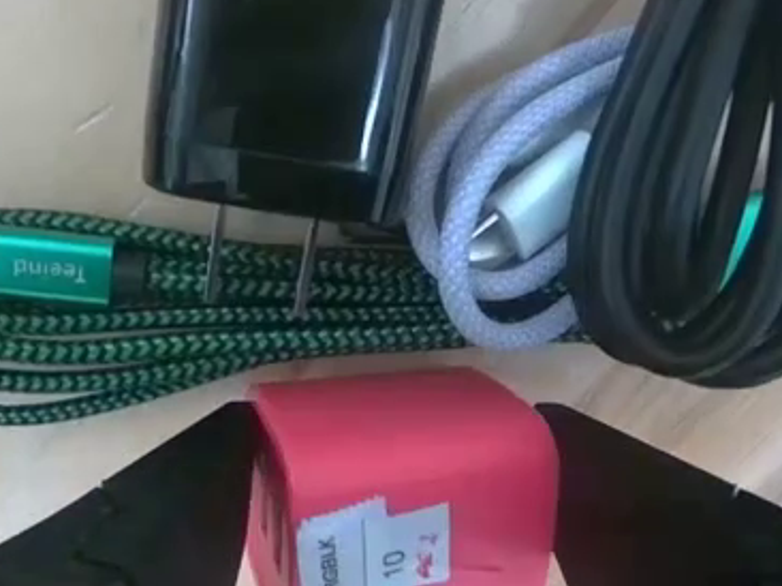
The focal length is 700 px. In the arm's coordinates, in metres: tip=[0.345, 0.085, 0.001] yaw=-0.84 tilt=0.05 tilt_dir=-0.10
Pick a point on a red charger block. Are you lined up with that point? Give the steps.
Red charger block: at (389, 497)
Spot straight below the gripper: (396, 428)
Error right in the picture ≈ -0.003 m
Error up in the picture ≈ 0.000 m
Picture right, in the arm's axes = (cos(yaw), sin(yaw)) = (cos(-0.84), sin(-0.84)) = (0.667, -0.745)
Picture up, in the arm's axes = (-sin(yaw), cos(yaw)) = (0.745, 0.667)
Move = error right × picture right + error up × picture up = -0.003 × (0.667, -0.745) + 0.000 × (0.745, 0.667) = (-0.002, 0.002) m
Goal = tip + move = (0.345, 0.085) + (-0.002, 0.002) = (0.343, 0.087) m
Length of the move = √((-0.002)² + 0.002²) = 0.003 m
Lined up (within 0.02 m)? 0.003 < 0.02, so yes
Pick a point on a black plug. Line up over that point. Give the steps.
Black plug: at (293, 48)
Spot straight below the gripper: (396, 428)
Error right in the picture ≈ -0.015 m
Error up in the picture ≈ 0.055 m
Picture right, in the arm's axes = (cos(yaw), sin(yaw)) = (cos(-0.84), sin(-0.84)) = (0.667, -0.745)
Picture up, in the arm's axes = (-sin(yaw), cos(yaw)) = (0.745, 0.667)
Move = error right × picture right + error up × picture up = -0.015 × (0.667, -0.745) + 0.055 × (0.745, 0.667) = (0.031, 0.048) m
Goal = tip + move = (0.345, 0.085) + (0.031, 0.048) = (0.376, 0.133) m
Length of the move = √(0.031² + 0.048²) = 0.057 m
Lined up to begin with (within 0.02 m)? 0.057 ≥ 0.02, so no
